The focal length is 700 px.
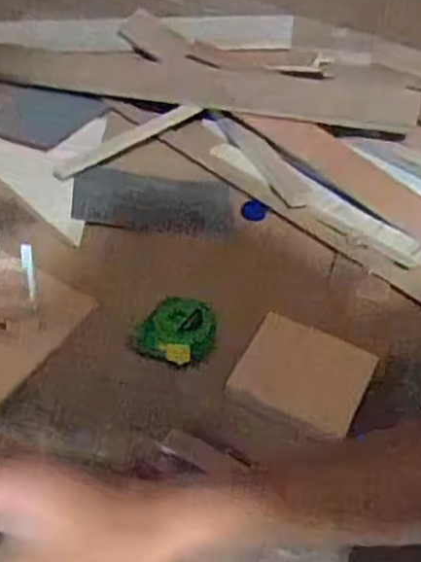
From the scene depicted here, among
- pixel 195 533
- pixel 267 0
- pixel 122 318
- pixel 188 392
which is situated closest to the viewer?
pixel 195 533

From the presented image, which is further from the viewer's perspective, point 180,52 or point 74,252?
point 180,52

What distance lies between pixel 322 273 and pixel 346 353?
122mm

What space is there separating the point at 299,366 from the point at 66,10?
1.120 m

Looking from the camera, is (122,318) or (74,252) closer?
(122,318)

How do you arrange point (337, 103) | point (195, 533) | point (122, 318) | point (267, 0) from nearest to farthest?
1. point (195, 533)
2. point (122, 318)
3. point (337, 103)
4. point (267, 0)

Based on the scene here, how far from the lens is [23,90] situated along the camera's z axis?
1.014 metres

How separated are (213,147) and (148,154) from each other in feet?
0.305

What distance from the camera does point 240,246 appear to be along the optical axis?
830 mm

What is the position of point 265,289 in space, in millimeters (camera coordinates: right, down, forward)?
(60, 9, 763)

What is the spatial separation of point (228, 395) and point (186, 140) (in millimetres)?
400

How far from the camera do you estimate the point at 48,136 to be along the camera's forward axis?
3.426ft

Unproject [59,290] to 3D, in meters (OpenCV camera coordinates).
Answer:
(-0.157, 0.010, 0.719)

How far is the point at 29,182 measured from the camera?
83.8cm

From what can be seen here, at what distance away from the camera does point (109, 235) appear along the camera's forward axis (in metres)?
0.822

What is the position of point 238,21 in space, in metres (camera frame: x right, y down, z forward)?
(0.042, -0.390, 1.068)

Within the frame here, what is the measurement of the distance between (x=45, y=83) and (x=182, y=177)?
27.0 cm

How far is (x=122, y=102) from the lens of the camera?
976mm

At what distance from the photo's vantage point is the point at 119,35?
3.449 ft

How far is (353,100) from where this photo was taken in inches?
36.93

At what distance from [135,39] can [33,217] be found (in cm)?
36.8

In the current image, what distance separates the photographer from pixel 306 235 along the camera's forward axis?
2.735 ft

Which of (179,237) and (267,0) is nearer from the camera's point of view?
(179,237)
